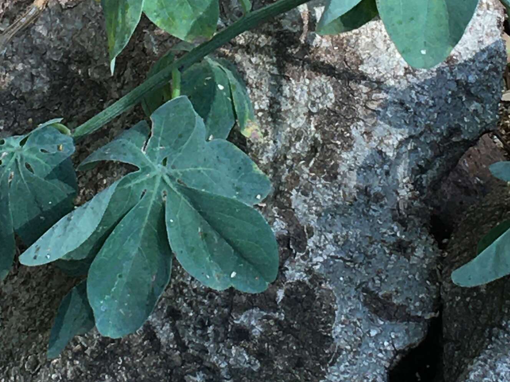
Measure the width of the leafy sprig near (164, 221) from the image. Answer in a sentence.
The estimated width of the leafy sprig near (164, 221) is 124 mm.

